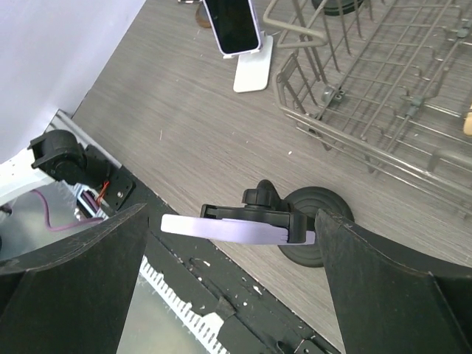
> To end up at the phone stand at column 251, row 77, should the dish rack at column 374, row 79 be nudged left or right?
left
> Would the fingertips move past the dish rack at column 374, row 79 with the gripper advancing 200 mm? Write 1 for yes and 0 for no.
0
